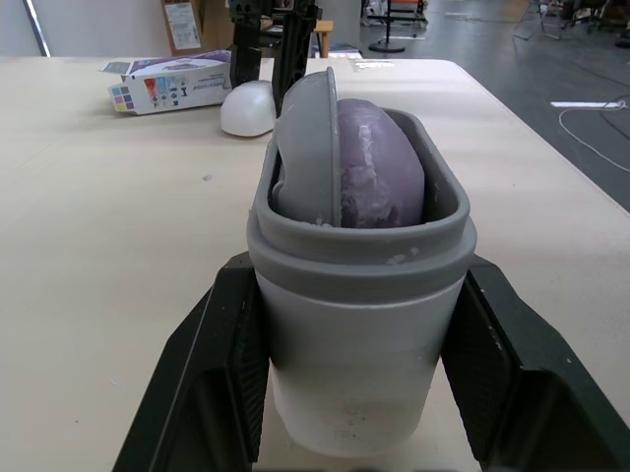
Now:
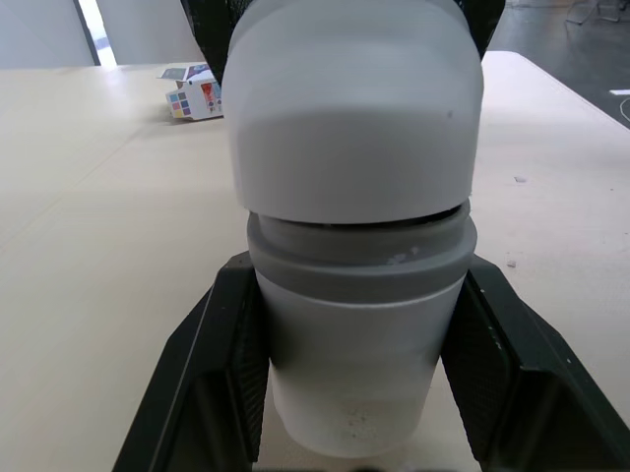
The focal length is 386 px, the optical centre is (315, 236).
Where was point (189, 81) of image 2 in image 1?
[132, 75]
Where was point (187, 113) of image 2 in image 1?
[130, 107]
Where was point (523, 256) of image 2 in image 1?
hidden
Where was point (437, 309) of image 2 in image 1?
on the gripper
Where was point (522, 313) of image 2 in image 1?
on the gripper
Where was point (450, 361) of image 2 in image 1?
on the gripper
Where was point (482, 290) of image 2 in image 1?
on the gripper
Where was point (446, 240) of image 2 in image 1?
on the gripper
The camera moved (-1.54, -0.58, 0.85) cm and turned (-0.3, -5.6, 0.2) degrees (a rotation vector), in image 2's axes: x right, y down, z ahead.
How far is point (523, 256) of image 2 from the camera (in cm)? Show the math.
Match in image 1: hidden, so can't triangulate
Depth by eye ≈ 17.8 cm
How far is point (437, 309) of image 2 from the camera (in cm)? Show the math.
Match in image 1: it moves with the camera, so can't triangulate
Depth by eye ≈ 6.7 cm
